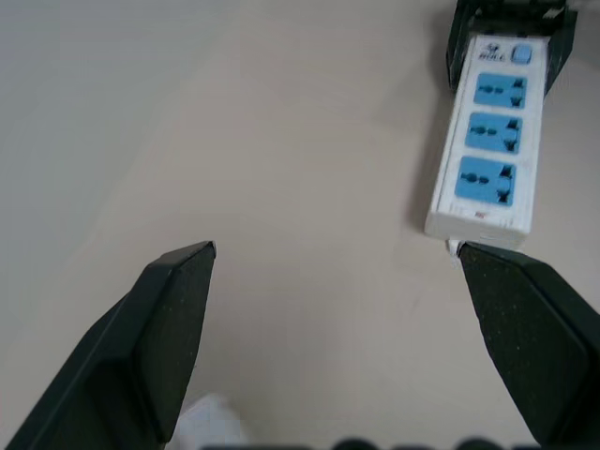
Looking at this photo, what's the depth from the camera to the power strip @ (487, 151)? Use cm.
Roughly 23.1 cm
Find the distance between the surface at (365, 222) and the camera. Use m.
Roughly 0.249 m
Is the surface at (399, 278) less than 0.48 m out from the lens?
Yes
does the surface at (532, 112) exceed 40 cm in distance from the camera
No
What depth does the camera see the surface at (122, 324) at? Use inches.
Roughly 2.5 in
